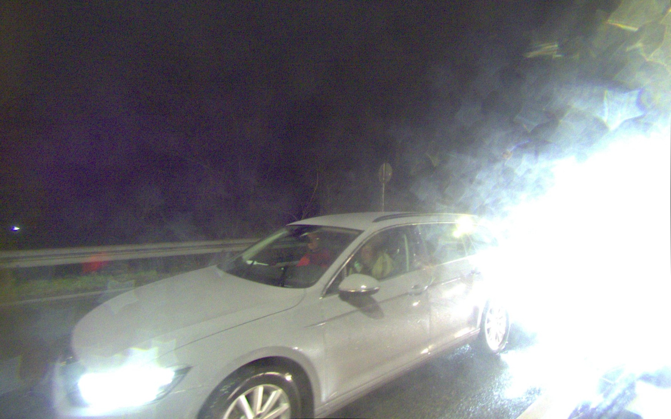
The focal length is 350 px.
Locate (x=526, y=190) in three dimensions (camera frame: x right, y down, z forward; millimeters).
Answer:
(18108, -1373, 32203)

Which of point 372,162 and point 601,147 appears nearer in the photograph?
point 372,162

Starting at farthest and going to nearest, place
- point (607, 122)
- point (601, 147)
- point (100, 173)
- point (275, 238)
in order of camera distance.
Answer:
point (607, 122) > point (601, 147) > point (100, 173) > point (275, 238)

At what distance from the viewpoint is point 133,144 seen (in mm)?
14763

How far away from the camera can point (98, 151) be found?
12363 millimetres

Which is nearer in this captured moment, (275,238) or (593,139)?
(275,238)

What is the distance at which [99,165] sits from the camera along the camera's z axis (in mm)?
13250

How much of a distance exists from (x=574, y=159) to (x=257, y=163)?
3545 cm

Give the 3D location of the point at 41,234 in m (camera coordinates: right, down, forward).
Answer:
(-20.44, 1.98, 24.46)

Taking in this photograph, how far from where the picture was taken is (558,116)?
147 feet

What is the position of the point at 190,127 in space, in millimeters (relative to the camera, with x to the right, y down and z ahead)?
(-6067, -3256, 15012)

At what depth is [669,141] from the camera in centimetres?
5448

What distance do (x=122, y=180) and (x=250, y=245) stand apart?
1374 centimetres

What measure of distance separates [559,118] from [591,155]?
527 inches

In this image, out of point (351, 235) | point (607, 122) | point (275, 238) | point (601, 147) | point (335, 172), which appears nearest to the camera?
point (351, 235)

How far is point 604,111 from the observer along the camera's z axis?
41.6 m

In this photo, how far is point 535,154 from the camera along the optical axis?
29.9 meters

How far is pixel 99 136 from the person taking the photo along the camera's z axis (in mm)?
13579

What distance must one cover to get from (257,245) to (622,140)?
1739 inches

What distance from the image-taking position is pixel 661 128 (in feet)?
177

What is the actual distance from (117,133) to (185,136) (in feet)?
8.41

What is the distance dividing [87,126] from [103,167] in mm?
2304

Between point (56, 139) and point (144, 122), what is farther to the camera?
point (56, 139)
